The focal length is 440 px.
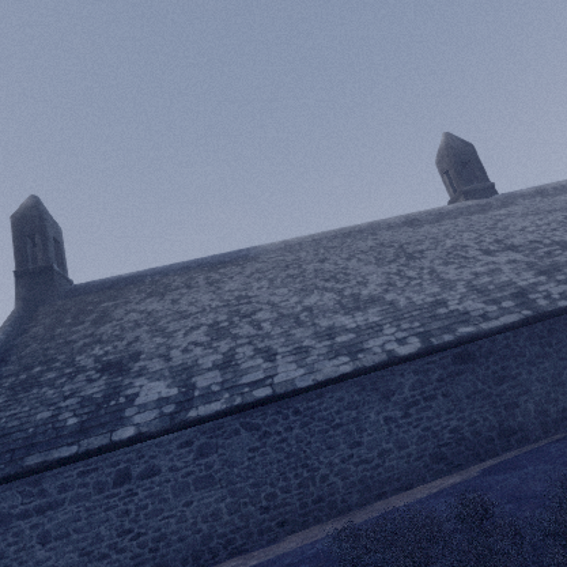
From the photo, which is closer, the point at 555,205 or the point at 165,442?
the point at 165,442

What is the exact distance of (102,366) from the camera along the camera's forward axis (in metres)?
12.0

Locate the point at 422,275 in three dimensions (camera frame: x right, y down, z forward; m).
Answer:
(4.58, -0.26, 13.99)

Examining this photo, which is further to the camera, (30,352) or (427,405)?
(30,352)

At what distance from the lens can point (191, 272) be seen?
55.4ft

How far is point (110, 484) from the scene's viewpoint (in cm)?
943

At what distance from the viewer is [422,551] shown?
5244 mm

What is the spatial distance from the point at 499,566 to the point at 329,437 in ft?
18.5

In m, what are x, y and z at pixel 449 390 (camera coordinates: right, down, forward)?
(4.12, 2.66, 10.57)

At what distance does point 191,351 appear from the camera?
39.6 ft

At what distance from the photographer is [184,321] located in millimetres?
13525

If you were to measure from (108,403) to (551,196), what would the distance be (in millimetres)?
20352

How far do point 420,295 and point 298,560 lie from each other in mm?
7894

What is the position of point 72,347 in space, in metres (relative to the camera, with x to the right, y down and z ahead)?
(-6.06, 1.85, 13.12)

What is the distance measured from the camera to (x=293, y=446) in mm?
9912

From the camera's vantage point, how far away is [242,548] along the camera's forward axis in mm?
9242

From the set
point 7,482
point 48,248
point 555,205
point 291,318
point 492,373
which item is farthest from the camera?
point 555,205

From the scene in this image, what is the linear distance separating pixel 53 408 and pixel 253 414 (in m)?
4.81

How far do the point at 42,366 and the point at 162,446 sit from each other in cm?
498

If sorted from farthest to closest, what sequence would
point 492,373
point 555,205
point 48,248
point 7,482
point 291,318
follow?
point 555,205 → point 48,248 → point 291,318 → point 492,373 → point 7,482

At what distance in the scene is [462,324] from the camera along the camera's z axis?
37.2 feet

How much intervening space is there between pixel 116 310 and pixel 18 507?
261 inches

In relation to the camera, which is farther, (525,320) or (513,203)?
(513,203)
